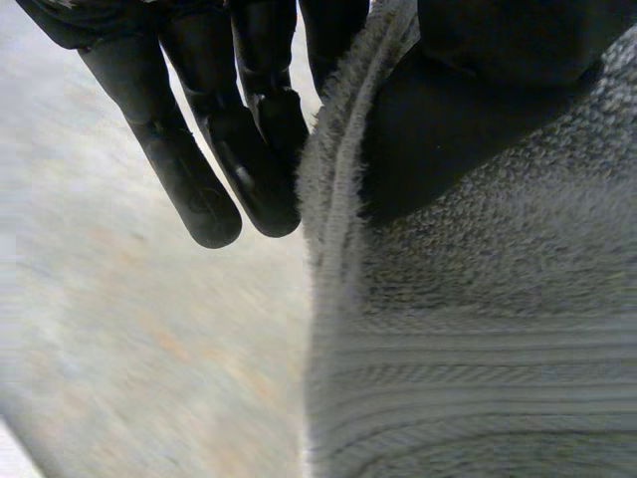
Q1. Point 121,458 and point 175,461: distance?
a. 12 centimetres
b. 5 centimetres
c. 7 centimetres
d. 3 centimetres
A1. c.

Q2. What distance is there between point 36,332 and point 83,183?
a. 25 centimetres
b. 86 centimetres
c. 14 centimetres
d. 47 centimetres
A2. a.

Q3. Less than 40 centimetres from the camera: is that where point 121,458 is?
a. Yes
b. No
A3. b.

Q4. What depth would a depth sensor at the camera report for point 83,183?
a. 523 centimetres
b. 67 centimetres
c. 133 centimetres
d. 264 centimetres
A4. b.

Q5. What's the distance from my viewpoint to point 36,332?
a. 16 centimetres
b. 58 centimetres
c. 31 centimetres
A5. b.

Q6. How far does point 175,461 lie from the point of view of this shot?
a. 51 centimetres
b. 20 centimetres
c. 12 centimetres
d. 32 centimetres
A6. a.

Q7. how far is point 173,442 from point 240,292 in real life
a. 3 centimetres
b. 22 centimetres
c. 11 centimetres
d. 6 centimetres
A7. b.

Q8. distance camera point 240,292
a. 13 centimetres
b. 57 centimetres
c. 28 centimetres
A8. b.

